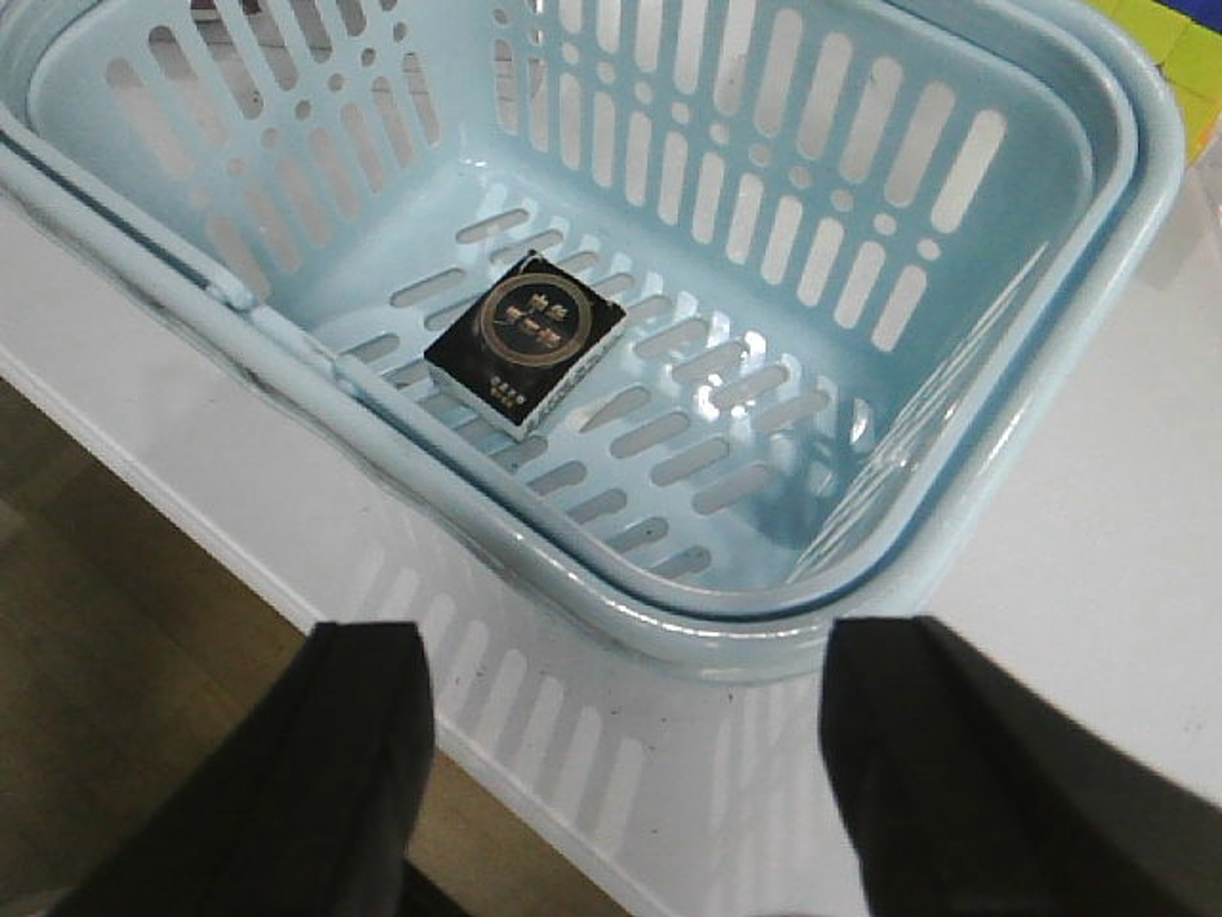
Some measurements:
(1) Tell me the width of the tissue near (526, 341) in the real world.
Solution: 7.6 centimetres
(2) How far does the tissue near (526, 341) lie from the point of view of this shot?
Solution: 41.1 centimetres
